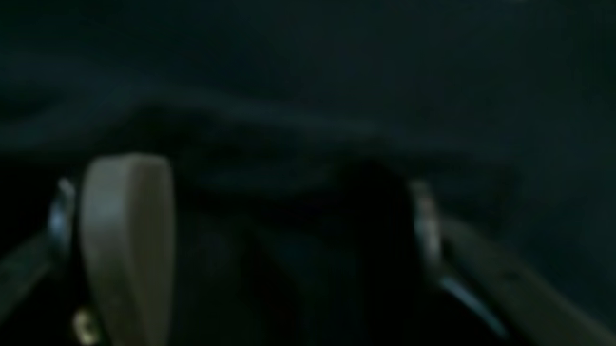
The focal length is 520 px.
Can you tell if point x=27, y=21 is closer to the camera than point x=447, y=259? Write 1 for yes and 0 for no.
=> 0
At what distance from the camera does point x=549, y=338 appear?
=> about 6.5cm
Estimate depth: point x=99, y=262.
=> about 7.6cm
